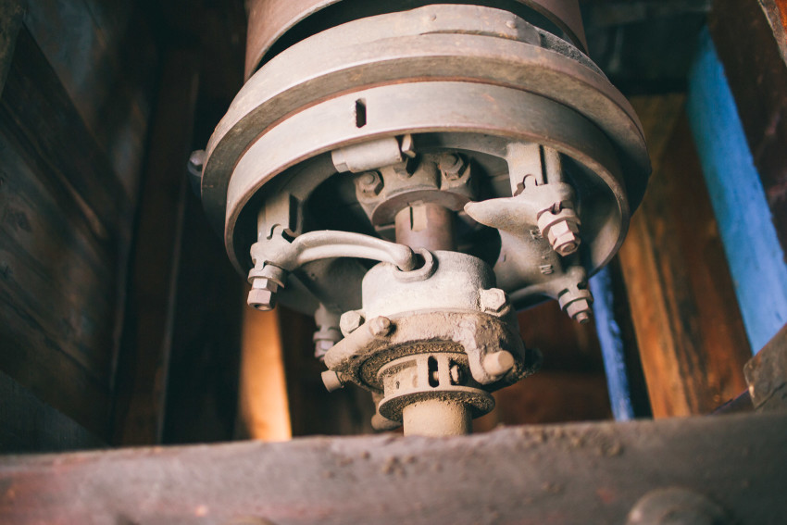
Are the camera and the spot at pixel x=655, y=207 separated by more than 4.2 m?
no
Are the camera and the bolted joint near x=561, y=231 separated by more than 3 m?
no
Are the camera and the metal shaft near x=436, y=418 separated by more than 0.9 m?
yes
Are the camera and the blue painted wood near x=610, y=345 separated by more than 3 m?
no
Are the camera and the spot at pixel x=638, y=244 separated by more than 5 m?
no
